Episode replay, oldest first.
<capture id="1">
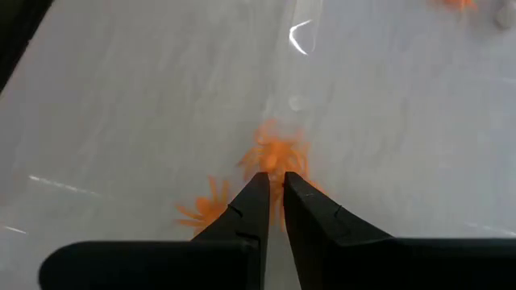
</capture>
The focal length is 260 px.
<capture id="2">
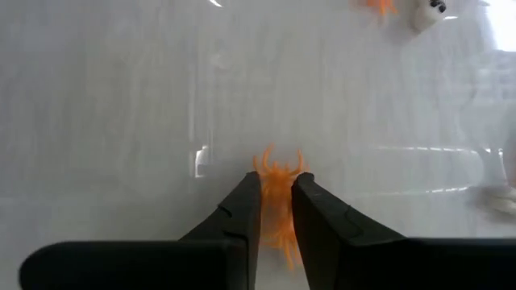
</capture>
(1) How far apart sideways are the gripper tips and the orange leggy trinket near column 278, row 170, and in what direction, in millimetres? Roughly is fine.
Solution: Left: 1 mm.
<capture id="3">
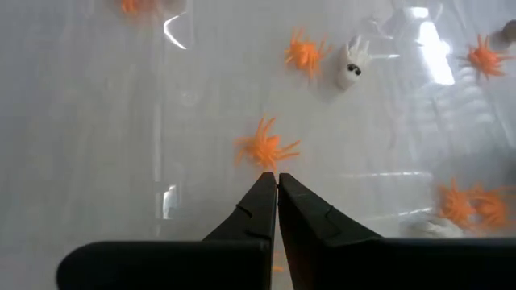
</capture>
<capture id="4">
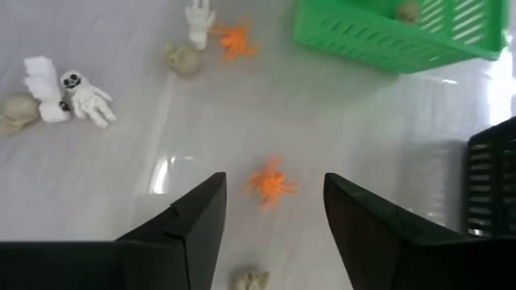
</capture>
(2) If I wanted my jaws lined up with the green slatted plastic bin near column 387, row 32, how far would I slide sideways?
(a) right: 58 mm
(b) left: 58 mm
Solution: a
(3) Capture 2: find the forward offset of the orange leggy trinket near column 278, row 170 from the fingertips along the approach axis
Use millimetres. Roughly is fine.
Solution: 6 mm.
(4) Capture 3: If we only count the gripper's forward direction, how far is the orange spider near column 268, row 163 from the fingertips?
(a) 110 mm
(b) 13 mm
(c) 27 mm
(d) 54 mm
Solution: c
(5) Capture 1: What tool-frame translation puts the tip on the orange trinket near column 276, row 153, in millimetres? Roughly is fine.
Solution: Left: 2 mm, up: 10 mm and forward: 13 mm.
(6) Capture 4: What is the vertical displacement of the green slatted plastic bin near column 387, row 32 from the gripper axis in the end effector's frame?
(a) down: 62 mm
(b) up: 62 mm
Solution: b
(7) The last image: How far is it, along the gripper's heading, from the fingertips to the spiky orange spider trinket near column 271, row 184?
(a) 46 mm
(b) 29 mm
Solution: a
